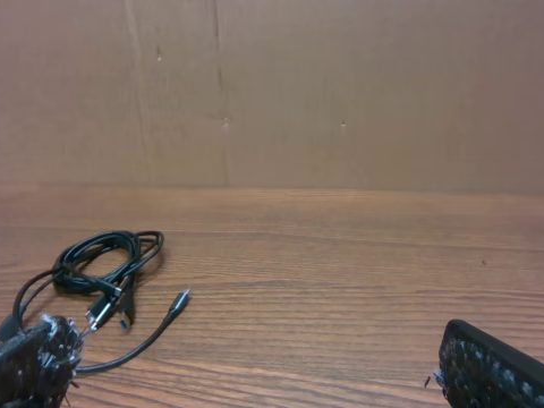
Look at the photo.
> What distance separates the brown cardboard wall at column 357, row 91 from the camera? Report lengths in m.
0.563 m
> What distance separates the surface at column 509, row 152 from the camera? Report lengths in m.
0.568 m
> What distance separates the surface at column 155, row 207 from the camera? Report lengths in m.
0.589 m
> What distance separates the surface at column 459, row 265 from the camera? Report lengths in m.
0.422 m
> What distance separates the surface at column 483, row 210 from the camera? Report lengths in m.
0.538 m
> What distance separates the surface at column 146, row 23 from the camera? Report lengths in m.
0.564 m
> Is it the case that the surface at column 220, row 169 lies farther from the camera than the surface at column 43, row 343? True or false?
true
